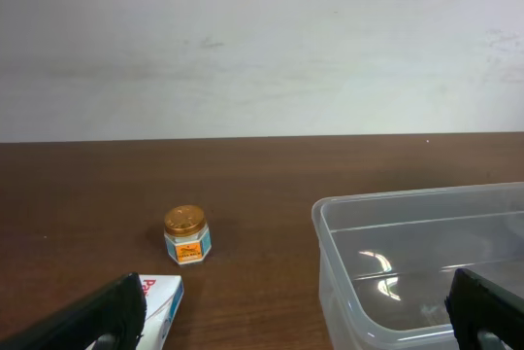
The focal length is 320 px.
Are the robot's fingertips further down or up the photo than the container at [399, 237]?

In the photo, the robot's fingertips appear further down.

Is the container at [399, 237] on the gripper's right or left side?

I'd say right.

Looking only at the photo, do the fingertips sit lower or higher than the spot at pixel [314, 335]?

The fingertips are higher in the photo.

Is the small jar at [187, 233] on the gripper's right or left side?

I'd say left.

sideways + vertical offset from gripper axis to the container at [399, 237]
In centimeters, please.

Go 9.3cm right and 11.0cm down.

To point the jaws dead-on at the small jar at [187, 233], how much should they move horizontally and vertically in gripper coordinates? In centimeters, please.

The gripper should go 10.9cm left and 11.2cm down.

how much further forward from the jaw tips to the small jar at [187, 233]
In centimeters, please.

17.8cm forward.

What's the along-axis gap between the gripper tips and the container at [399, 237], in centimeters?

The container at [399, 237]: 17.0cm.

